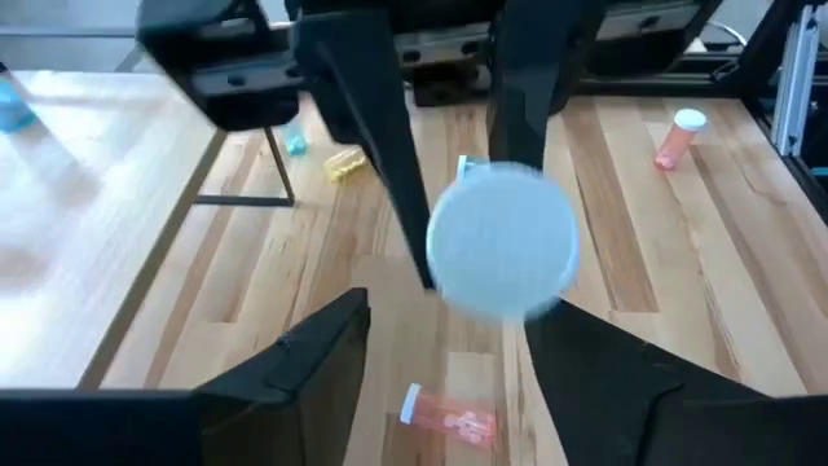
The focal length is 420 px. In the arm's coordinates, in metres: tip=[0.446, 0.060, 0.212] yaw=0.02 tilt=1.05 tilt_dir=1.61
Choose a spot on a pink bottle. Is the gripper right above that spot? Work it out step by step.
Pink bottle: at (691, 121)
Spot straight below the gripper: (455, 309)
Error right in the picture ≈ 0.250 m
Error up in the picture ≈ 0.287 m
Picture right, in the arm's axes = (cos(yaw), sin(yaw)) = (cos(0.02), sin(0.02)) = (1.000, 0.020)
Picture up, in the arm's axes = (-sin(yaw), cos(yaw)) = (-0.020, 1.000)
Move = error right × picture right + error up × picture up = 0.250 × (1.000, 0.020) + 0.287 × (-0.020, 1.000) = (0.244, 0.292) m
New position = tip + move = (0.446, 0.060) + (0.244, 0.292) = (0.690, 0.352) m
Distance to move = √(0.244² + 0.292²) = 0.381 m
Lined up (within 0.02 m)? 0.381 ≥ 0.02, so no
